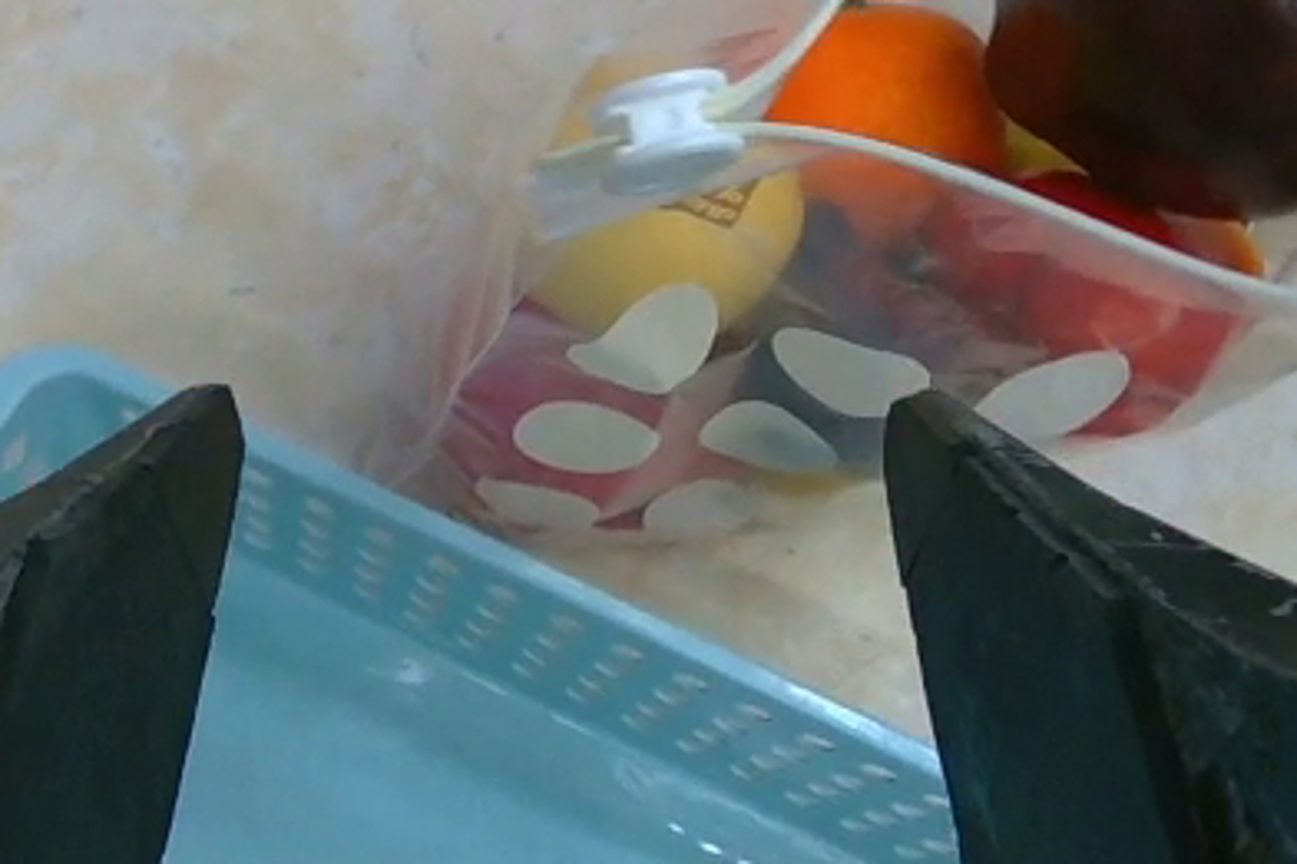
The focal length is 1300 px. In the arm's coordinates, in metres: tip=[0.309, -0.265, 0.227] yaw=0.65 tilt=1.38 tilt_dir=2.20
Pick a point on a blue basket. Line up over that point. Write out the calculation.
Blue basket: pixel (497, 812)
Going straight down, the gripper lands at: (485, 727)
Error right in the image ~ 0.003 m
Error up in the image ~ -0.020 m
Image right, in the arm's axes = (cos(yaw), sin(yaw)) = (cos(0.65), sin(0.65)) = (0.796, 0.605)
Image up, in the arm's axes = (-sin(yaw), cos(yaw)) = (-0.605, 0.796)
Move = error right * image right + error up * image up = 0.003 * (0.796, 0.605) + (-0.020) * (-0.605, 0.796) = (0.014, -0.014) m
New position = tip + move = (0.309, -0.265) + (0.014, -0.014) = (0.323, -0.279) m
Distance to move = sqrt(0.014**2 + (-0.014)**2) = 0.01980 m
Lined up to begin with (within 0.02 m)? 0.01980 < 0.02, so yes
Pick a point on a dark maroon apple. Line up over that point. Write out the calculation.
Dark maroon apple: pixel (1219, 18)
Going straight down, the gripper lands at: (485, 727)
Error right in the image ~ 0.118 m
Error up in the image ~ 0.091 m
Image right, in the arm's axes = (cos(yaw), sin(yaw)) = (cos(0.65), sin(0.65)) = (0.796, 0.605)
Image up, in the arm's axes = (-sin(yaw), cos(yaw)) = (-0.605, 0.796)
Move = error right * image right + error up * image up = 0.118 * (0.796, 0.605) + 0.091 * (-0.605, 0.796) = (0.039, 0.144) m
New position = tip + move = (0.309, -0.265) + (0.039, 0.144) = (0.348, -0.121) m
Distance to move = sqrt(0.039**2 + 0.144**2) = 0.149 m
Lined up to begin with (within 0.02 m)? 0.149 >= 0.02, so no
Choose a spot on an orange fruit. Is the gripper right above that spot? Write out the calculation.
Orange fruit: pixel (888, 74)
Going straight down, the gripper lands at: (485, 727)
Error right in the image ~ 0.074 m
Error up in the image ~ 0.107 m
Image right, in the arm's axes = (cos(yaw), sin(yaw)) = (cos(0.65), sin(0.65)) = (0.796, 0.605)
Image up, in the arm's axes = (-sin(yaw), cos(yaw)) = (-0.605, 0.796)
Move = error right * image right + error up * image up = 0.074 * (0.796, 0.605) + 0.107 * (-0.605, 0.796) = (-0.006, 0.130) m
New position = tip + move = (0.309, -0.265) + (-0.006, 0.130) = (0.303, -0.135) m
Distance to move = sqrt((-0.006)**2 + 0.130**2) = 0.130 m
Lined up (within 0.02 m)? 0.130 >= 0.02, so no
